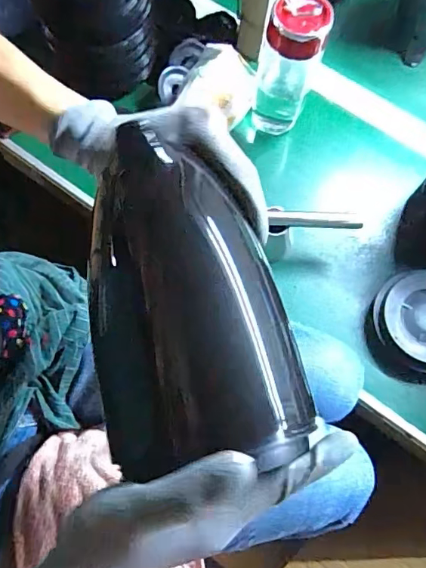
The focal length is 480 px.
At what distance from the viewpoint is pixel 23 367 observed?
1.472 feet

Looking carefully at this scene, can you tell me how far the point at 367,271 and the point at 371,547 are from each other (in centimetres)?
36.0

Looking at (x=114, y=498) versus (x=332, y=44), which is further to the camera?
(x=332, y=44)

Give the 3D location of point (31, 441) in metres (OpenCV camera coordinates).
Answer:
(-0.193, 0.167, 0.499)

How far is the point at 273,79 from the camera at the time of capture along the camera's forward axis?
2.044 ft

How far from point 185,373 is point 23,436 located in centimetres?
22.7

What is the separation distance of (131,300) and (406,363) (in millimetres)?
354

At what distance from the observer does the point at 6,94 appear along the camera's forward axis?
32.9 cm

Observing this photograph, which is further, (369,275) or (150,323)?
(369,275)

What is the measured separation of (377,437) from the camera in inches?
27.85

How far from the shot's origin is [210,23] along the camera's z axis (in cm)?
72.4

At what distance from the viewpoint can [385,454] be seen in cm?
69.1

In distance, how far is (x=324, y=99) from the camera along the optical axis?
0.698 m

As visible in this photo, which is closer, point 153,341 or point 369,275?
point 153,341

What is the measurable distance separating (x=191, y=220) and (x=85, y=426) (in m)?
0.296

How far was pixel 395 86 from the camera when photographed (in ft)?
2.449

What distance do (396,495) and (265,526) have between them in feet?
0.982

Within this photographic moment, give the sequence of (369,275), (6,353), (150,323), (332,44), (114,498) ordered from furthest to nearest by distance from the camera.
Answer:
(332,44) > (369,275) > (6,353) > (150,323) > (114,498)

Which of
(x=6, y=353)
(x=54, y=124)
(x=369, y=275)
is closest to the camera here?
(x=54, y=124)

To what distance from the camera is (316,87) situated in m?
0.701

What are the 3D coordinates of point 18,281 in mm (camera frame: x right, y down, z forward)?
(-206, -2, 500)

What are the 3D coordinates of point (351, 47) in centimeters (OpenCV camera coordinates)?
(20.9, -35.9, 75.9)

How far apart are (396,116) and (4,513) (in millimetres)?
724
